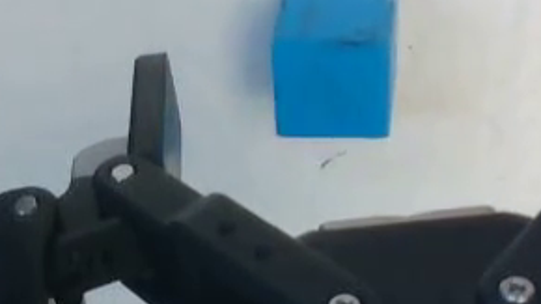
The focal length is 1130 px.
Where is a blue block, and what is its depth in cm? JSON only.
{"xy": [336, 27], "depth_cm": 46.6}
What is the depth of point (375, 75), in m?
0.46
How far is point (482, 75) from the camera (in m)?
0.51
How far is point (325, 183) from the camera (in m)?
0.56
